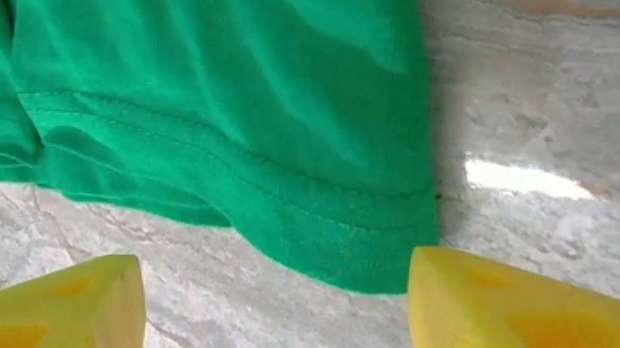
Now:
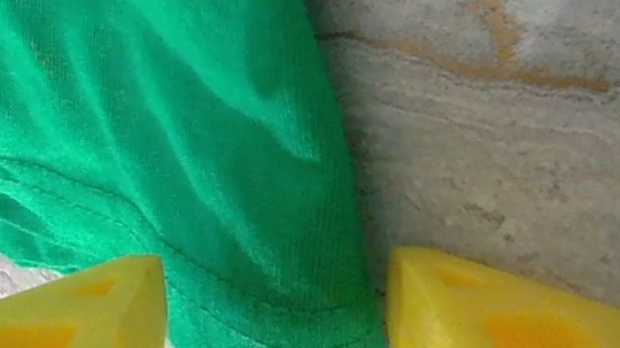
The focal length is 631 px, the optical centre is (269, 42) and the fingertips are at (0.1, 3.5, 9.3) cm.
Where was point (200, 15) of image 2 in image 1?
out of view
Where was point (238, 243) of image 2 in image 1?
[327, 145]
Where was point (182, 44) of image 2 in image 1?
out of view
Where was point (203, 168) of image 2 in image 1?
[297, 87]
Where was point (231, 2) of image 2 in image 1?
out of view
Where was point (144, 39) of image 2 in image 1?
out of view
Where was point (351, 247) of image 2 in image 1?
[426, 146]
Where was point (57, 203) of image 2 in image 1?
[133, 133]
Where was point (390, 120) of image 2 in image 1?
[458, 49]
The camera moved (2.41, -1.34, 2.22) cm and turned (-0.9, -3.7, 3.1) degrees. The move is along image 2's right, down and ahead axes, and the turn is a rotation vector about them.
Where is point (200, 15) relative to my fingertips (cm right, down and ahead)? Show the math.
In image 1: out of view, so can't triangulate
Estimated depth ≈ 9.0 cm
Right of the camera = (x - centre x) × depth / focal length = (200 - 269) × 9.0 / 631 = -1.0 cm
Down from the camera = (y - centre y) × depth / focal length = (15 - 42) × 9.0 / 631 = -0.4 cm
Offset = (right, down, depth) - fingertips = (-1.0, -0.4, 9.0) - (0.1, 3.5, 9.3) = (-1.1, -3.9, -0.3) cm
Between the fingers? no
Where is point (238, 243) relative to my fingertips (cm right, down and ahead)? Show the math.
In image 1: (327, 145)
Lens distortion: small
With the camera's turn undone = (327, 145) rotated by (0.9, 3.7, -3.1) degrees = (373, 131)
Disparity in x = 373 - 238 = 135 px
Pixels from centre = 373 - 269 = 104 px
Depth = (focal length × move right - pixels from centre × move ahead) / disparity = (631 × 2.41 - 104 × 2.22) / 135 = (1520.71 - 230.88) / 135 = 1289.83 / 135 = 9.6 cm
Right of the camera = (x - centre x) × depth / focal length = (238 - 269) × 9.6 / 631 = -0.5 cm
Down from the camera = (y - centre y) × depth / focal length = (243 - 42) × 9.6 / 631 = 3.1 cm
Offset = (right, down, depth) - fingertips = (-0.5, 3.1, 9.6) - (0.1, 3.5, 9.3) = (-0.6, -0.4, 0.3) cm
Between the fingers? yes
